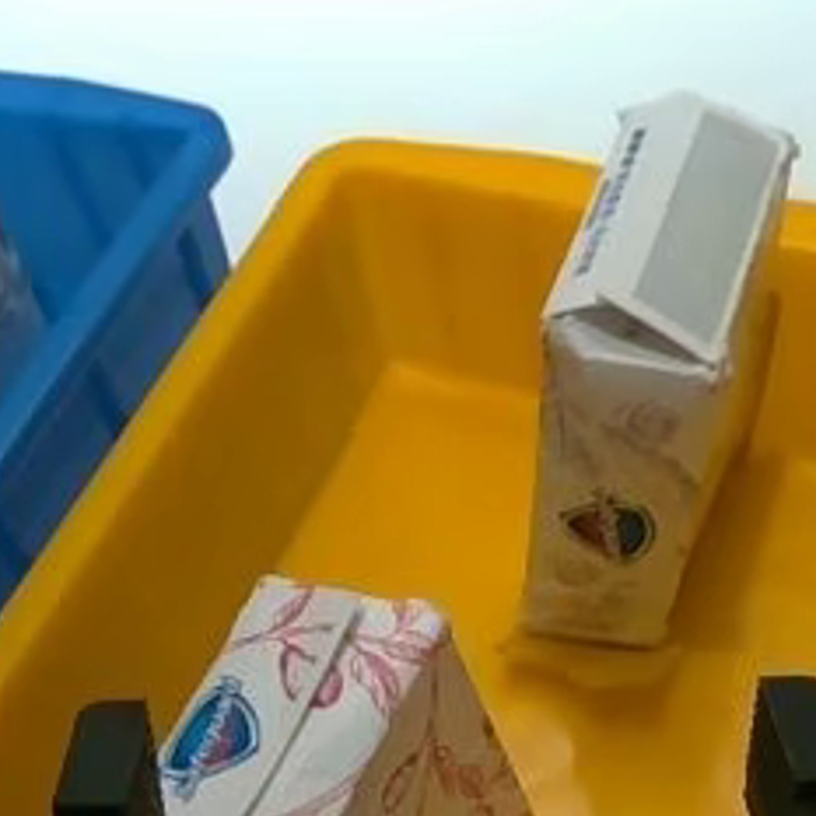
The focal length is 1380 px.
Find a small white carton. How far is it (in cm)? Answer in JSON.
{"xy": [663, 302], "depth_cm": 23.5}
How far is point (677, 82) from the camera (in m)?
0.437
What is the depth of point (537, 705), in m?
0.317
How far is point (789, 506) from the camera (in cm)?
33.5
